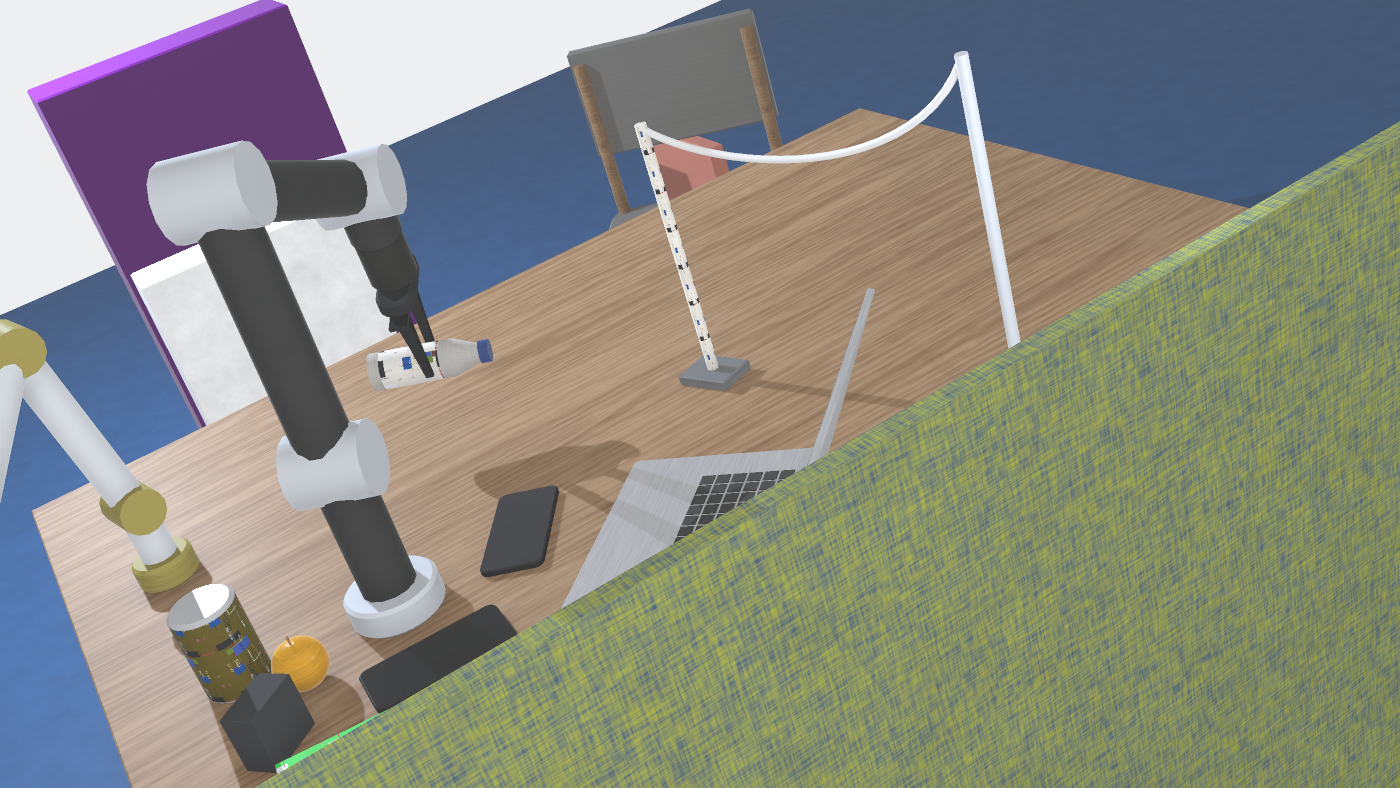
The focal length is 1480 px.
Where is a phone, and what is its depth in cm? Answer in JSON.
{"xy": [435, 657], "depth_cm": 153.7}
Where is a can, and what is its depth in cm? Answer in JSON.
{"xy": [218, 641], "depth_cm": 153.8}
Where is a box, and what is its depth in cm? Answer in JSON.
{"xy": [267, 722], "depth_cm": 144.3}
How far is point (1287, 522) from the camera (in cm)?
133.0
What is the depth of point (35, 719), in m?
3.110
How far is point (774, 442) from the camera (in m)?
1.738
